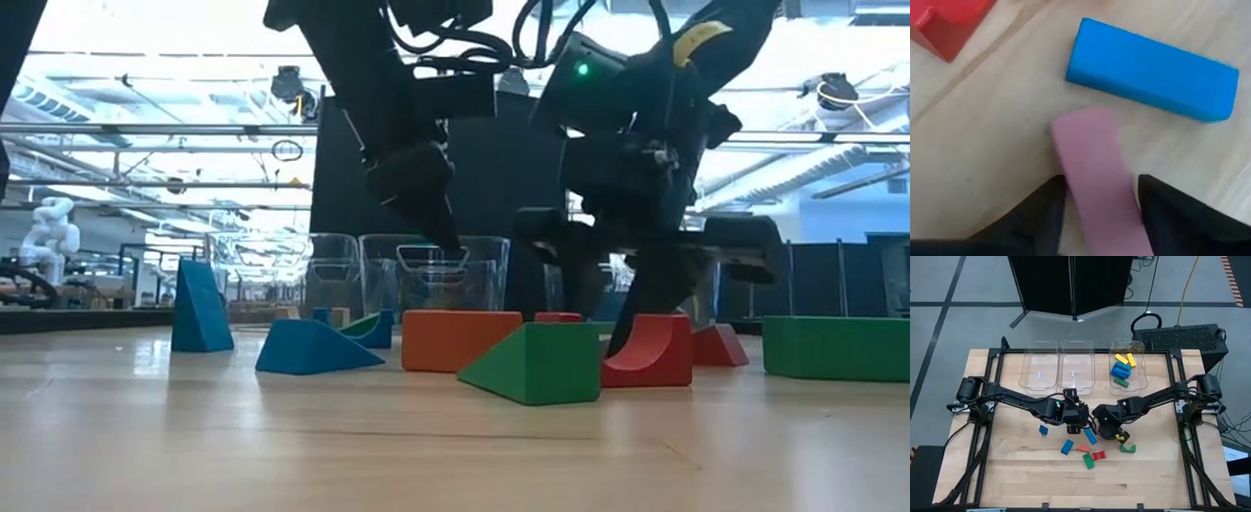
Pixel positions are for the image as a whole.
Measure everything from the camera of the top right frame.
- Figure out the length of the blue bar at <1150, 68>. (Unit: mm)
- Approx. 71 mm.
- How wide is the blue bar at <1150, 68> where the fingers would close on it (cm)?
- Approx. 2.5 cm.
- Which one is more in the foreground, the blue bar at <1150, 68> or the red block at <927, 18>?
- The red block.
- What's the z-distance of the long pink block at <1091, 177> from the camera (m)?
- Approx. 0.098 m.
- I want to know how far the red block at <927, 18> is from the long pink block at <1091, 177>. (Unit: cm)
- Approx. 7.7 cm.
